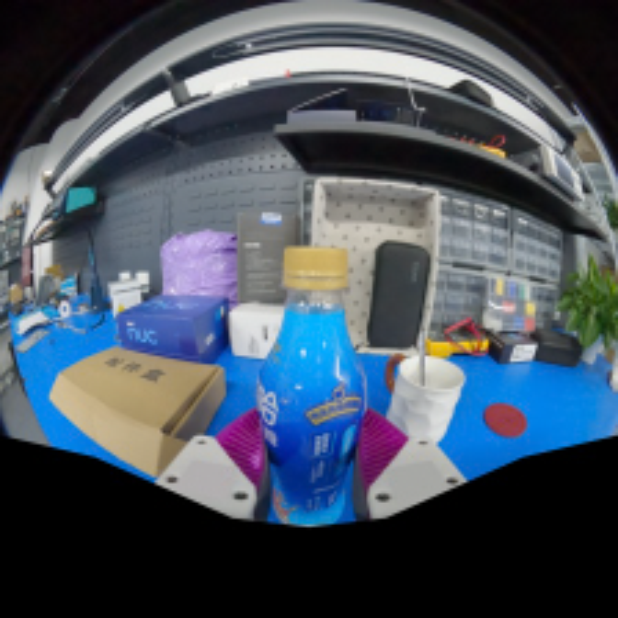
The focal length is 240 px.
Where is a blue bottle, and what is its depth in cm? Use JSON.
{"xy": [313, 384], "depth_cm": 9.0}
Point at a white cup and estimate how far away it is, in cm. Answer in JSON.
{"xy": [417, 409], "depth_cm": 21.5}
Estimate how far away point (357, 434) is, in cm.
10.3
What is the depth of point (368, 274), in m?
0.523
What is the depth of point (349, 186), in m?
0.428
